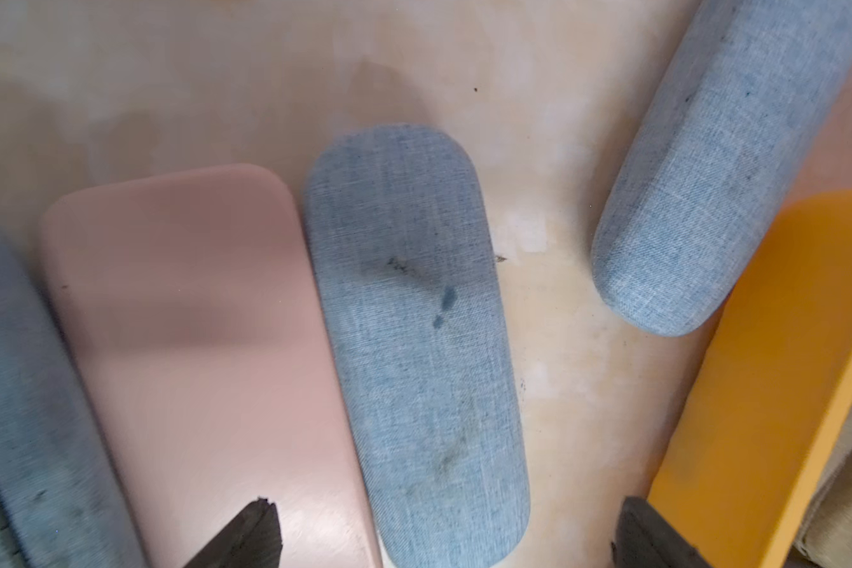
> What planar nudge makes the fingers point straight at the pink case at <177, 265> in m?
0.072 m left and 0.040 m up to line up with the pink case at <177, 265>.
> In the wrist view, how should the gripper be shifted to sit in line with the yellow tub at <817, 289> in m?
Approximately 0.143 m right and 0.016 m up.
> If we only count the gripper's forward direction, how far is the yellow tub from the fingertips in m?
The yellow tub: 0.081 m.
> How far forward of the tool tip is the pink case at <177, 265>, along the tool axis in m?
0.046 m ahead.
